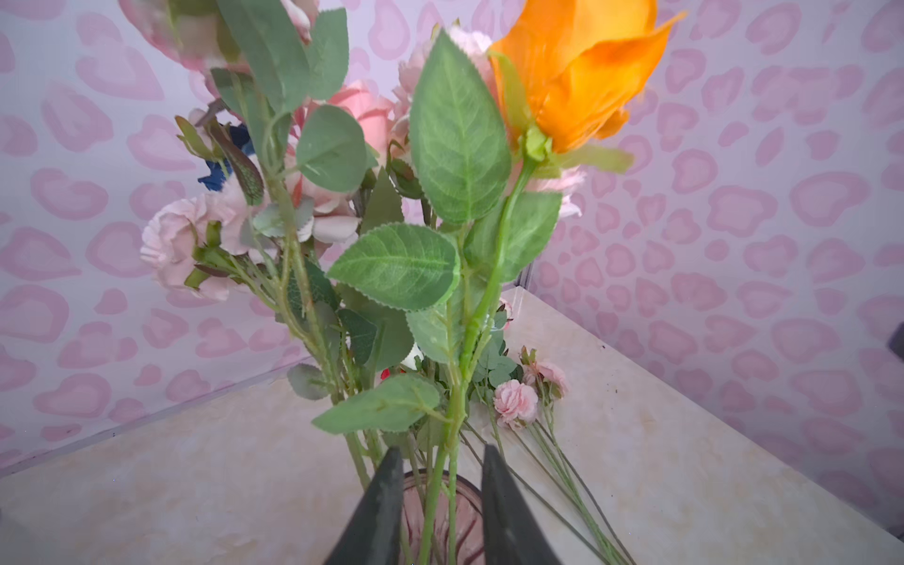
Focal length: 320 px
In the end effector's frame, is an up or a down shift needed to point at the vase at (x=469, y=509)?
Down
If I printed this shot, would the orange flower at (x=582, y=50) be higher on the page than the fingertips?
Yes
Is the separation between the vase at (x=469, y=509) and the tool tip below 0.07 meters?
No
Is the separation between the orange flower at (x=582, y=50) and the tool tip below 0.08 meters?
No
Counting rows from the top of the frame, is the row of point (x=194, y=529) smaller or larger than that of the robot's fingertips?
Larger
